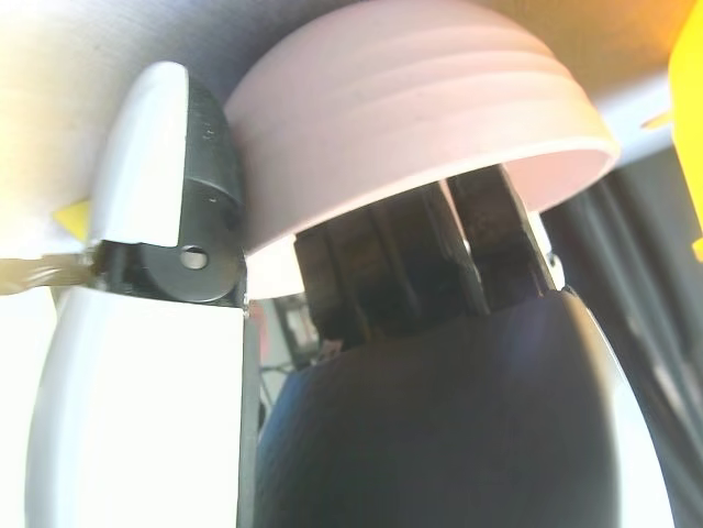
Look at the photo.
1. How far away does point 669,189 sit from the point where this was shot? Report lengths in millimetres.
About 713 millimetres from the camera.
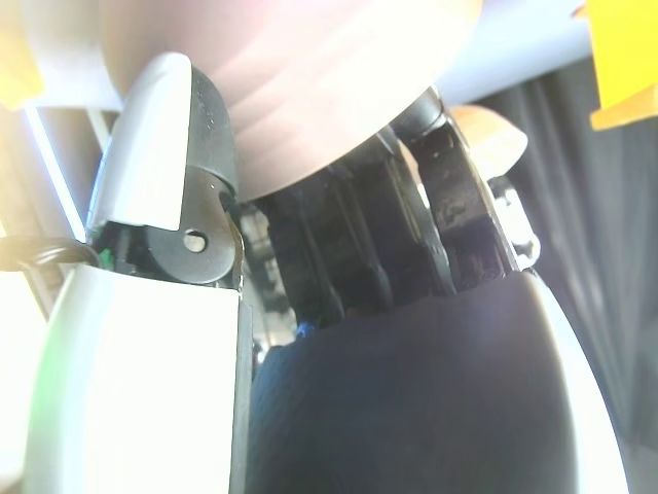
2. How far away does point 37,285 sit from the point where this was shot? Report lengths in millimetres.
About 380 millimetres from the camera.
